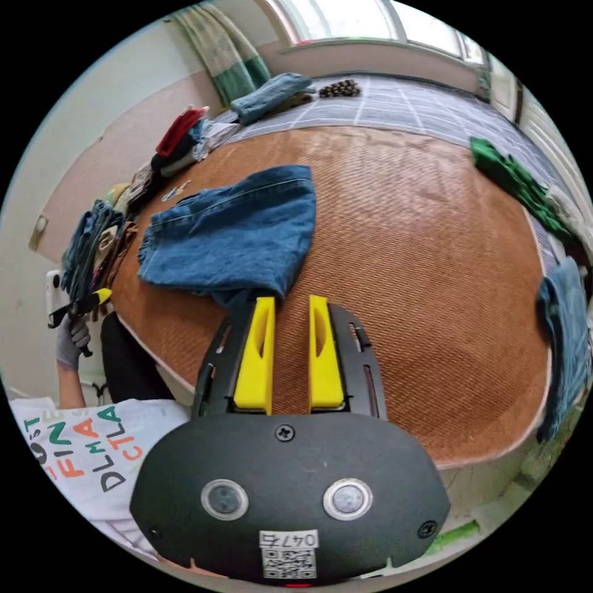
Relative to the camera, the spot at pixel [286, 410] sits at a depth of 6.7 inches.
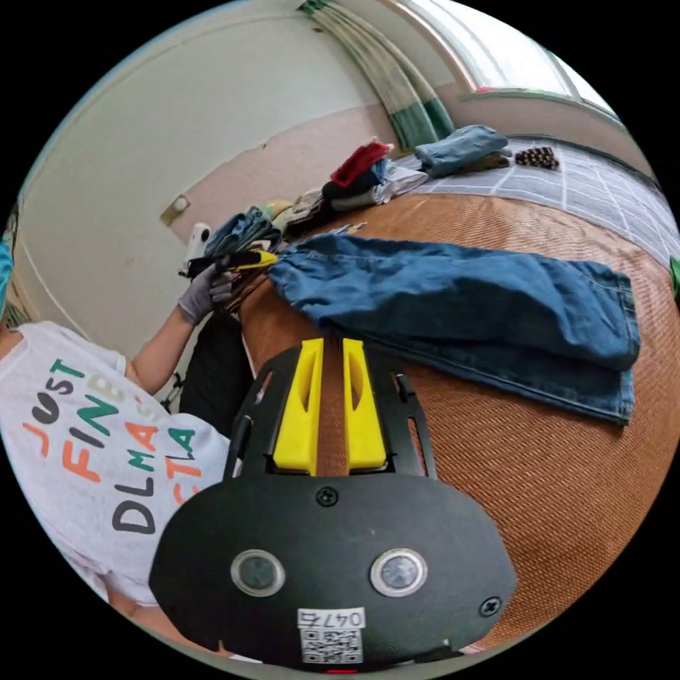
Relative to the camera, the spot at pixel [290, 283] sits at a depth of 13.6 inches.
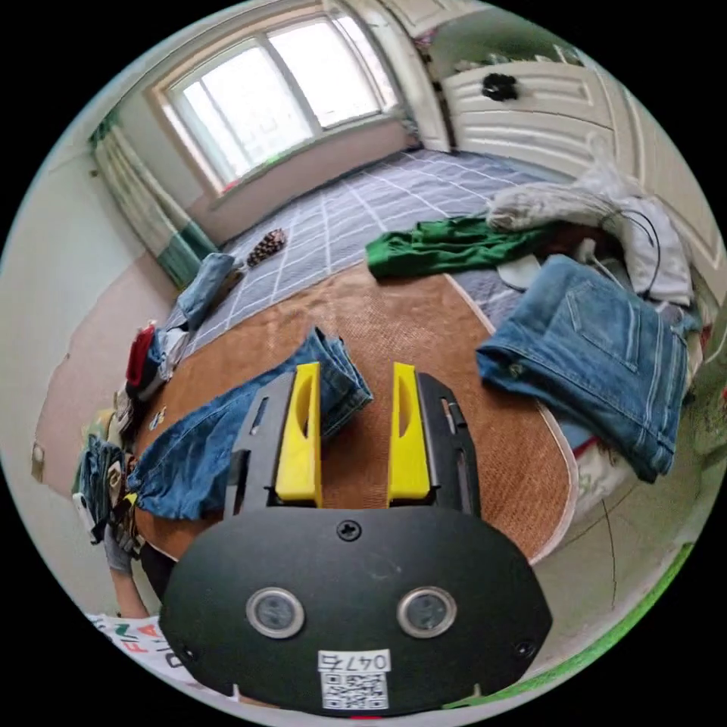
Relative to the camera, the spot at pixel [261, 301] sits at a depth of 23.1 inches.
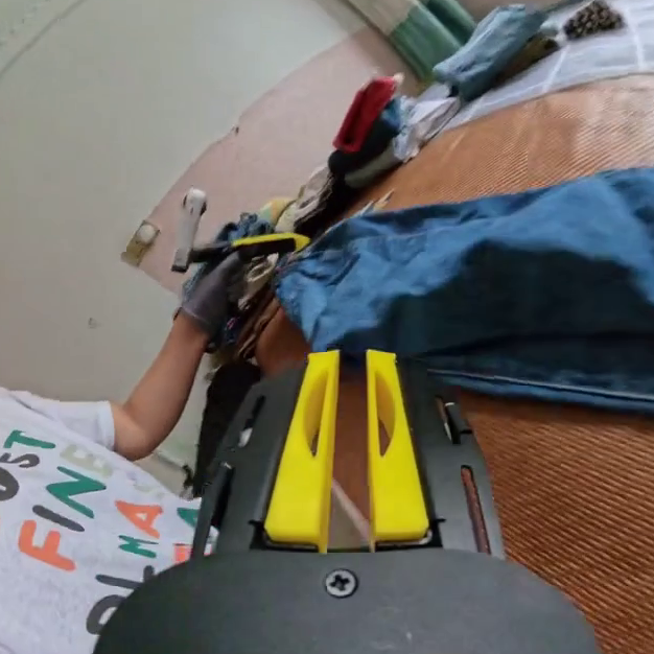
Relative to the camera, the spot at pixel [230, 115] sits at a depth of 44.2 inches.
